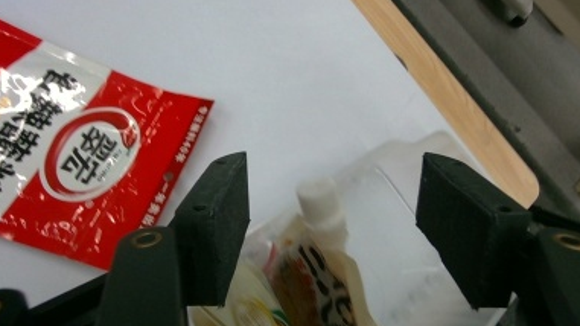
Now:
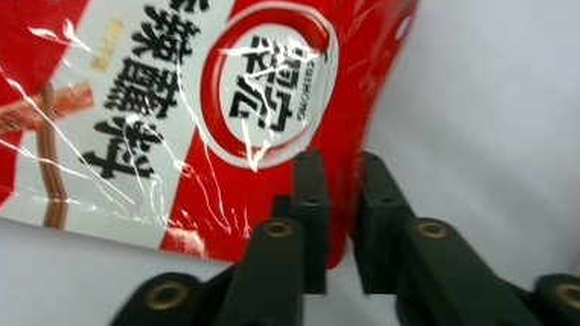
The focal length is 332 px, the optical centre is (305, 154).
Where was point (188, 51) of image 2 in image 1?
[48, 122]
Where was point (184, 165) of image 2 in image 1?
[22, 190]
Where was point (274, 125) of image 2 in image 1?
[83, 179]
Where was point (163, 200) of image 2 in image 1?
[0, 206]
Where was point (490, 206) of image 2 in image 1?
hidden
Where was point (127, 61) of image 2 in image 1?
[6, 123]
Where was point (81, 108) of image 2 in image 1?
out of view
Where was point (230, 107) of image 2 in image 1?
[63, 163]
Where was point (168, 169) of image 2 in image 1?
[10, 191]
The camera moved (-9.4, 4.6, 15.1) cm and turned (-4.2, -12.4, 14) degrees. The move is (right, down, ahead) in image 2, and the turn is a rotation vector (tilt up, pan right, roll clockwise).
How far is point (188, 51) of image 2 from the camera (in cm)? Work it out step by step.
Match in image 1: (48, 122)
Lens distortion: small
Without the rotation = (48, 122) rotated by (4.2, 12.4, -14) degrees = (144, 151)
Disparity in y = 151 - 51 = 100 px
Pixels from centre = 151 - 154 = -3 px
Depth = (focal length × move down - pixels from centre × move ahead) / disparity = (332 × 4.6 - (-3) × 15.1) / 100 = (1527.2 - (-45.3)) / 100 = 1572.5 / 100 = 15.7 cm
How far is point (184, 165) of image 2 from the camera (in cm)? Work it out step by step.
Match in image 1: (22, 190)
Lens distortion: small
Without the rotation = (22, 190) rotated by (4.2, 12.4, -14) degrees = (141, 212)
Disparity in y = 212 - 165 = 47 px
Pixels from centre = 212 - 154 = 58 px
Depth = (focal length × move down - pixels from centre × move ahead) / disparity = (332 × 4.6 - 58 × 15.1) / 47 = (1527.2 - 875.8) / 47 = 651.4 / 47 = 13.9 cm
